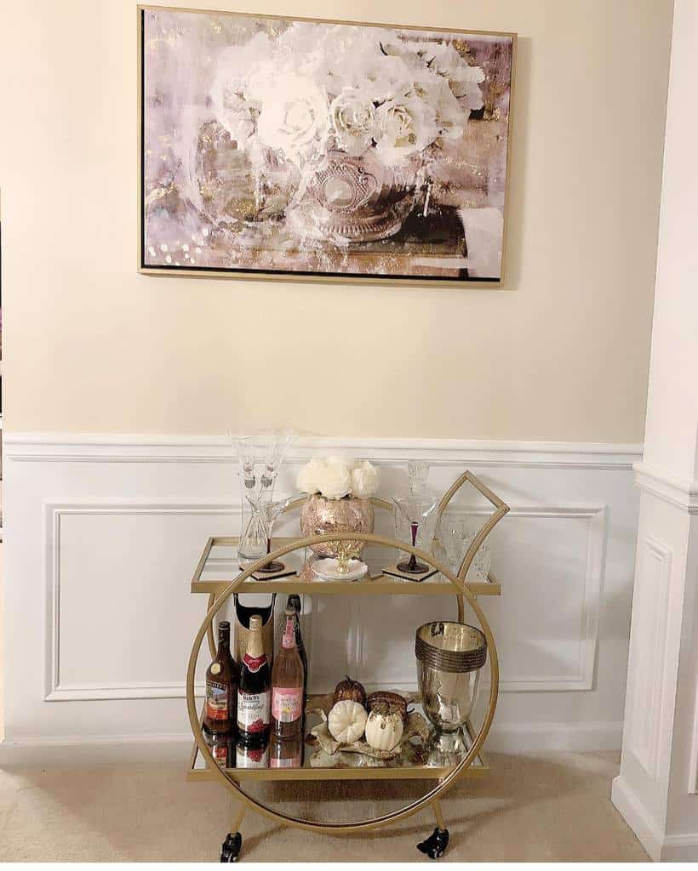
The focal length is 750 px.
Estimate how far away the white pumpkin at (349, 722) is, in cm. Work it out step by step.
Edge pixels: (347, 699), (347, 745)
Physical span ≈ 12.1 cm
Apparent span = 745 − 699 = 46 px
Distance from the camera = focal length × physical span / apparent span = 750 × 12.1 / 46 = 197.3 cm
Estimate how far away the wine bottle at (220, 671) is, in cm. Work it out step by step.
Edge pixels: (224, 620), (218, 737)
Physical span ≈ 30.5 cm
Apparent span = √((224 − 218)² + (737 − 620)²) = 117 px
Distance from the camera = focal length × physical span / apparent span = 750 × 30.5 / 117 = 195.5 cm
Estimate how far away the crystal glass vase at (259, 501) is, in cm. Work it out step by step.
Edge pixels: (261, 435), (264, 558)
Physical span ≈ 33.9 cm
Apparent span = √((264 − 261)² + (558 − 435)²) = 123 px
Distance from the camera = focal length × physical span / apparent span = 750 × 33.9 / 123 = 206.7 cm
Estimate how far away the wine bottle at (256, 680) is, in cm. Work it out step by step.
Edge pixels: (255, 614), (255, 746)
Physical span ≈ 34.1 cm
Apparent span = 746 − 614 = 132 px
Distance from the camera = focal length × physical span / apparent span = 750 × 34.1 / 132 = 193.8 cm
